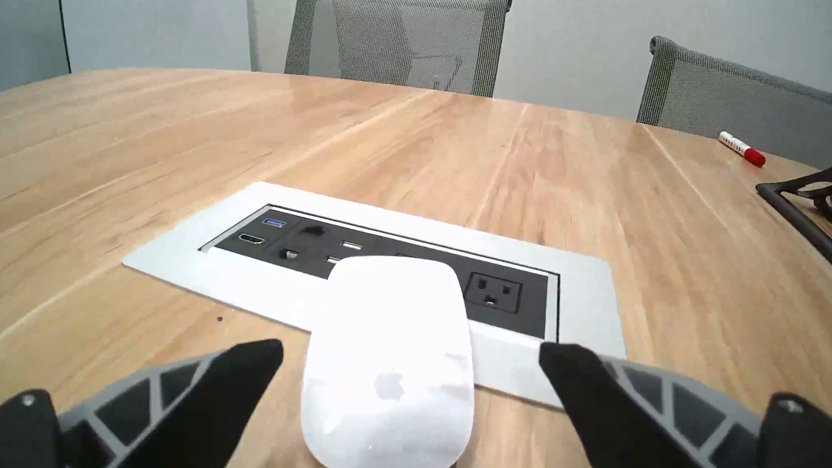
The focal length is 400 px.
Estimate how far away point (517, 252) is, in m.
0.238
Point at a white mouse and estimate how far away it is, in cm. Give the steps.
Pixel: (388, 389)
Edges: (305, 366), (472, 371)
Apparent size = √((472 − 305)² + (371 − 366)²) = 167 px
True size ≈ 5.6 cm
Distance = focal length × true size ÷ apparent size = 400 × 5.6 ÷ 167 = 13.4 cm
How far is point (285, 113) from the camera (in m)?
0.483
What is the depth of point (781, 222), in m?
0.322
